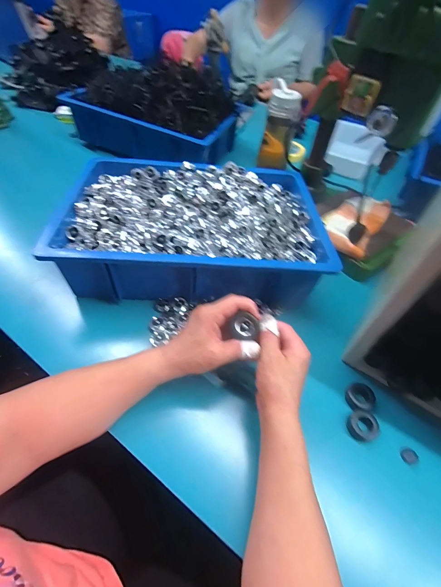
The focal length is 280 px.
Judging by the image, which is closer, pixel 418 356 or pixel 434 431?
pixel 434 431

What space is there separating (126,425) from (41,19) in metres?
2.465

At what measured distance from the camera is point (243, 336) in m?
0.351

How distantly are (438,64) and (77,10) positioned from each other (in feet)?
8.185

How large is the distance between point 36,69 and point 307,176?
1.274 meters

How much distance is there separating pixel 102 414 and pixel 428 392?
0.450m

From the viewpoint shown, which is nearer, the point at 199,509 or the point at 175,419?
the point at 199,509

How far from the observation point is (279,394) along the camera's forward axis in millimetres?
301

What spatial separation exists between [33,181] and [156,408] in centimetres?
107.4

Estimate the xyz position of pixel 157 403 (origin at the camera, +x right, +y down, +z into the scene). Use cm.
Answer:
(-8.5, 14.9, 37.4)

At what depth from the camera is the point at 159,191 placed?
560 millimetres

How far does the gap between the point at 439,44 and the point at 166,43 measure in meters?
2.109

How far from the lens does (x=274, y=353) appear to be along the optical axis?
1.072ft

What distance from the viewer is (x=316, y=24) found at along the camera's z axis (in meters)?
1.269

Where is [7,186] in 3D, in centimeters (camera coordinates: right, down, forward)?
(-77.4, -39.1, 101.2)

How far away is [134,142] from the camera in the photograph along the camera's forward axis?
32.18 inches

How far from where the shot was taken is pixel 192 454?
0.350m

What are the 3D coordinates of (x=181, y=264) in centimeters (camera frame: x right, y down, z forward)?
(-5.5, -4.1, 39.7)

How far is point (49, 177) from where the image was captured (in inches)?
41.05

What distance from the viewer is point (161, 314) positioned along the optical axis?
18.43 inches

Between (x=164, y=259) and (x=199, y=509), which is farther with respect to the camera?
(x=164, y=259)

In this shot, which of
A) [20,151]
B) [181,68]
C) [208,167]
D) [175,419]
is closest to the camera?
[175,419]

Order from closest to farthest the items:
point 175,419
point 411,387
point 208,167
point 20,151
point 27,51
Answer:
point 175,419, point 411,387, point 208,167, point 20,151, point 27,51
